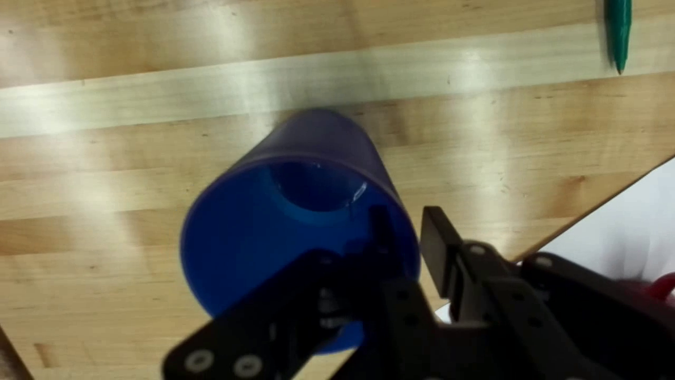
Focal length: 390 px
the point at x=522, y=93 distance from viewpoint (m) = 0.197
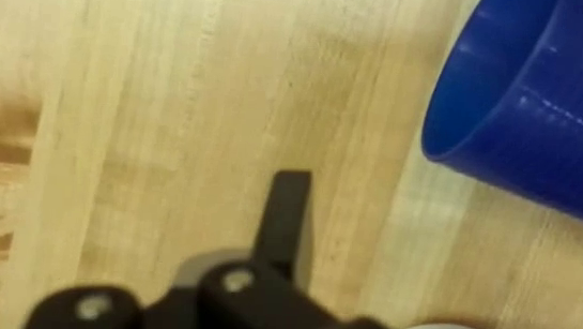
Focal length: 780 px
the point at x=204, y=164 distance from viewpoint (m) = 0.298
